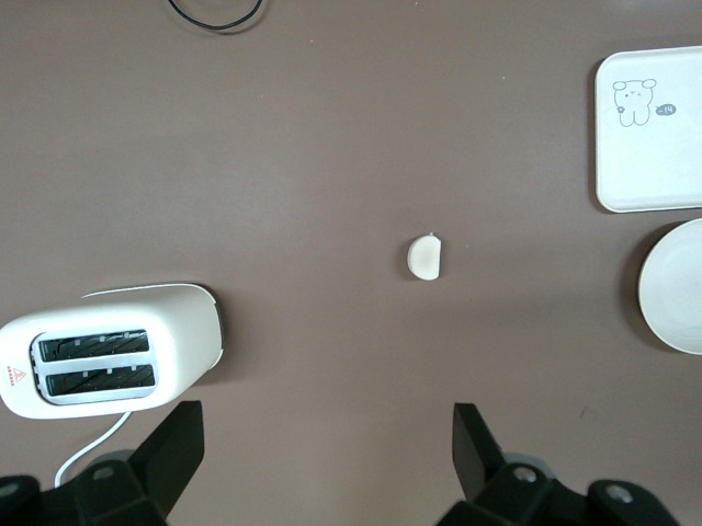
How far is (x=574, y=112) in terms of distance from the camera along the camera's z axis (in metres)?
0.60

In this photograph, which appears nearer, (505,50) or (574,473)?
(505,50)

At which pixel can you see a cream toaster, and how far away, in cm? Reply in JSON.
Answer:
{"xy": [111, 349], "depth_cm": 51.7}

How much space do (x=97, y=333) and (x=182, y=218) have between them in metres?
0.20

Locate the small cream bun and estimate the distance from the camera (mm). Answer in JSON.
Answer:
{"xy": [425, 258], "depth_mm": 589}

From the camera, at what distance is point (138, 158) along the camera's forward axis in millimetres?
615

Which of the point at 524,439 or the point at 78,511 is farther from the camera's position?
the point at 524,439

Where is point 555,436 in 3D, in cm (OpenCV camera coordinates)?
(30.6, 25.8, 64.3)

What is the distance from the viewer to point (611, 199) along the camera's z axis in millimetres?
608

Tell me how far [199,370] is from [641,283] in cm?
63.0

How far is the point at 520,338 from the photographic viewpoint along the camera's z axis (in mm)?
631

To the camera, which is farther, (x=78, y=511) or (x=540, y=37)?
(x=540, y=37)

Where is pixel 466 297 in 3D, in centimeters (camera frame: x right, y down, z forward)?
(16.6, 4.4, 62.7)

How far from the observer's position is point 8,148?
0.62 metres

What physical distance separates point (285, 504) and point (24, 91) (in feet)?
2.38

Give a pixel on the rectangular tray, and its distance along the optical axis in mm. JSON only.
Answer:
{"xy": [653, 132], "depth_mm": 598}

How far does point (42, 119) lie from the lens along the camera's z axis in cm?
61.2

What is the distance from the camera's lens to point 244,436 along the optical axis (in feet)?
2.13

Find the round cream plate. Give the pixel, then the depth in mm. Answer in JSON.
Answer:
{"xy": [675, 287], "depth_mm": 616}

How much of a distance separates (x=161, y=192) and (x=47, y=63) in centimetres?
24.2

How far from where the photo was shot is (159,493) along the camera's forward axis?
11.8 cm
